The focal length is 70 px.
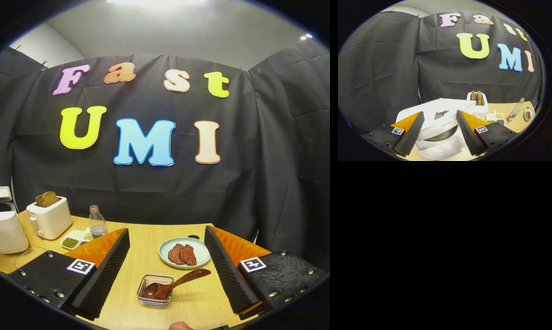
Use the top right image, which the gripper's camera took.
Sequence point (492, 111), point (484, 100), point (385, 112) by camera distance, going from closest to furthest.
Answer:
point (484, 100), point (492, 111), point (385, 112)

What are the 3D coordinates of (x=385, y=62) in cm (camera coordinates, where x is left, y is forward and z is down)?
(58.5, 51.2, -21.4)

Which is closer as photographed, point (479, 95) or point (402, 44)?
point (479, 95)

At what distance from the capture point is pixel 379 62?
44.5cm

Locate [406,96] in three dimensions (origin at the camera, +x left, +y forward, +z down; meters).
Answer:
(0.480, 0.769, 0.229)

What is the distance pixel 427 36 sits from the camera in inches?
29.41

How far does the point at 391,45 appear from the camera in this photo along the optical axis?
50.9cm

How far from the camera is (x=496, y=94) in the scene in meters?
0.640

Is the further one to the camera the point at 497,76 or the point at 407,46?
the point at 407,46

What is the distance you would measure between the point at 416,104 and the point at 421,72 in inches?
20.60

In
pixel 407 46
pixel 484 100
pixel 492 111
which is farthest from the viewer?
pixel 407 46

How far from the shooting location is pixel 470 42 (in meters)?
0.610

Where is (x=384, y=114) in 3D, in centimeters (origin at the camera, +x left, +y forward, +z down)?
(67.4, 49.4, 44.4)

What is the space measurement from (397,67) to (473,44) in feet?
2.815

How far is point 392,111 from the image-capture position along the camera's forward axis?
59.2cm

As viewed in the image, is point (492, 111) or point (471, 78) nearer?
point (492, 111)

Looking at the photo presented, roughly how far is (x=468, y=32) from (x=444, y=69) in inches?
22.81

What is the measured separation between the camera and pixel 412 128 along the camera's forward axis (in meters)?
0.074

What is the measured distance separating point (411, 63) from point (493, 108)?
3.445ft

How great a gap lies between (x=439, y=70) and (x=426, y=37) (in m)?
0.548

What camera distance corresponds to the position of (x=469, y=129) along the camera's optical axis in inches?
2.93

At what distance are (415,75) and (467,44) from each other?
75.1cm

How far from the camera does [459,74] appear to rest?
2.419ft
